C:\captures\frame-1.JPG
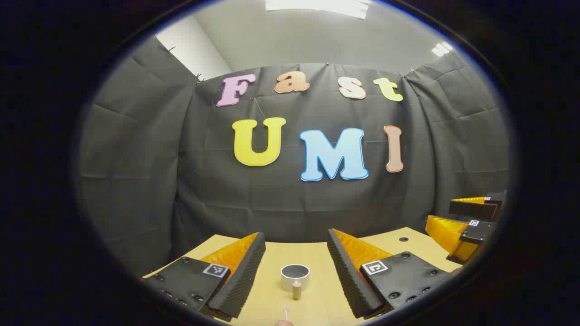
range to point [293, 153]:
76.1 centimetres.
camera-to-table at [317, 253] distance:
53.4 centimetres.
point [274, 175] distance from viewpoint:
75.8 centimetres.
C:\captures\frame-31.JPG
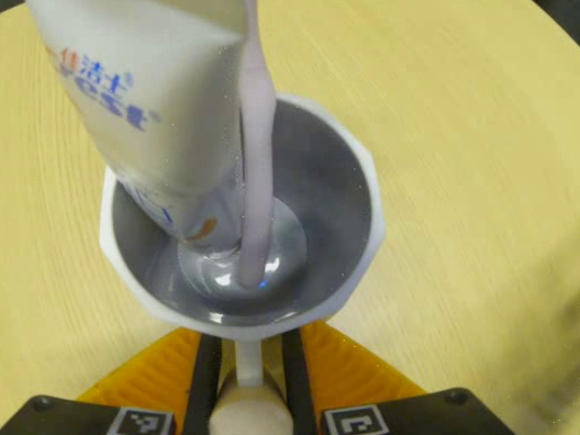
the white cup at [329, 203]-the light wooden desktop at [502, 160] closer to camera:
The white cup.
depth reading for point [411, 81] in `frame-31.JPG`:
22.9 centimetres.
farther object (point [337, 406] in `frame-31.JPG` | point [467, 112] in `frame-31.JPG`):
Point [467, 112] in `frame-31.JPG`.
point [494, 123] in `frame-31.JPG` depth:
22.9 centimetres.
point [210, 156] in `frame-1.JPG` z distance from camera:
77.7 centimetres.
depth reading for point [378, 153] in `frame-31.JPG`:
21.3 centimetres.
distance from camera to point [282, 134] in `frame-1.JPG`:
76.6 centimetres.
